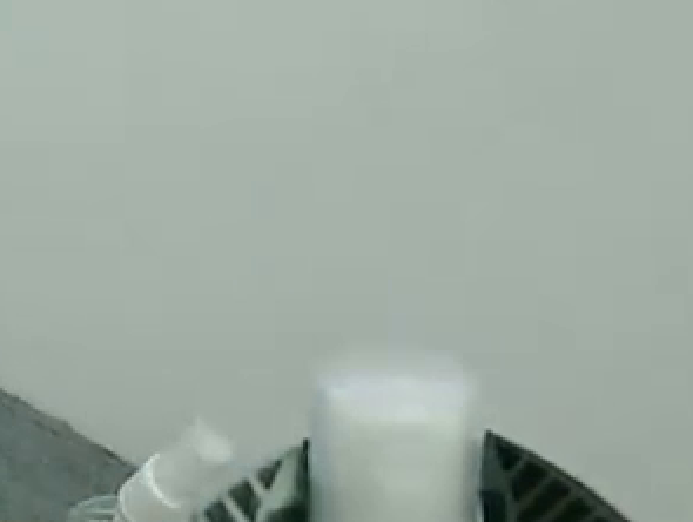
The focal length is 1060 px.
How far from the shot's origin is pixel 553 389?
1.878 feet

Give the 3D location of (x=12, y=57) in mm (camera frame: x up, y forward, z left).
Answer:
(93, 518, 152)

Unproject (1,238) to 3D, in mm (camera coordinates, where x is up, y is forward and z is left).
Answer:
(10, 548, 169)

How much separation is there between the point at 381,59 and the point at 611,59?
0.367ft

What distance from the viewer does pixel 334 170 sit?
53.2 centimetres

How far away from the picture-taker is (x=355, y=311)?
559mm

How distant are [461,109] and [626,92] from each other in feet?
0.268

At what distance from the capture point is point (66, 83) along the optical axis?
0.521m

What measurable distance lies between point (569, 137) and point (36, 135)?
0.844 ft

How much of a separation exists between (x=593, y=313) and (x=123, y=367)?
0.820ft

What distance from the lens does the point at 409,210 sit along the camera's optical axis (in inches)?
21.23

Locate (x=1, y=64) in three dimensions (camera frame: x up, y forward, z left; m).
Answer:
(0.090, 0.520, 0.158)

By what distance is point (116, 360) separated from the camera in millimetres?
568

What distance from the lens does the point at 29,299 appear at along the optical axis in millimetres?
559

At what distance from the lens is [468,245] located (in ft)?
1.788

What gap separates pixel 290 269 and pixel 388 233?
0.176ft

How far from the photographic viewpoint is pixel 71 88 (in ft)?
1.710

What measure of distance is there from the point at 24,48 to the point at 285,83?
4.68 inches
